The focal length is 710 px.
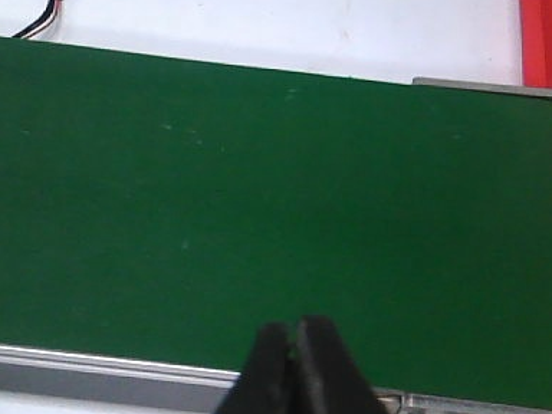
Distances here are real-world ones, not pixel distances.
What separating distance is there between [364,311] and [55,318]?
0.399 ft

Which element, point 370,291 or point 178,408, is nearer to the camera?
point 370,291

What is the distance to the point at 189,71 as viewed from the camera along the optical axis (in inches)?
13.34

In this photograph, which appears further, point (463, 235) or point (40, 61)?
point (40, 61)

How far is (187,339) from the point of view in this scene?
27.8 centimetres

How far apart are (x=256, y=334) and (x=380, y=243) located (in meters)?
0.065

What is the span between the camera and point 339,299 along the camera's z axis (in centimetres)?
28.7

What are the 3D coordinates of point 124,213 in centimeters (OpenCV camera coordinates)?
(-6.4, 0.3, 30.3)

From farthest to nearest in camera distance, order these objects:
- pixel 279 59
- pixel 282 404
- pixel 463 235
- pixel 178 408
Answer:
1. pixel 279 59
2. pixel 178 408
3. pixel 463 235
4. pixel 282 404

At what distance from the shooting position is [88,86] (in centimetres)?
33.3

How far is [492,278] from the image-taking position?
292 mm

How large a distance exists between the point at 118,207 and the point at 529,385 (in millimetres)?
180

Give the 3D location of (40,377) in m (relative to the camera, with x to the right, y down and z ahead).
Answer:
(-0.097, 0.070, 0.299)

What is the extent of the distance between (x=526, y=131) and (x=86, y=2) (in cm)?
28.5

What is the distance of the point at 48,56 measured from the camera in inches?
13.40

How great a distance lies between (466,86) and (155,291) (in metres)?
0.175

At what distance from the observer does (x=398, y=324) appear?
0.927 ft

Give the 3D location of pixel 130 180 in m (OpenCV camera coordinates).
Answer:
(-0.064, -0.012, 0.311)

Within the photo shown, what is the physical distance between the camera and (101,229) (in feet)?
0.981

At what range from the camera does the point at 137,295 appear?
11.25 inches

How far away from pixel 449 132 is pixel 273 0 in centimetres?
18.4

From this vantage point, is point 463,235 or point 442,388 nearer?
point 442,388

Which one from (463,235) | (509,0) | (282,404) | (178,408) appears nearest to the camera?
(282,404)
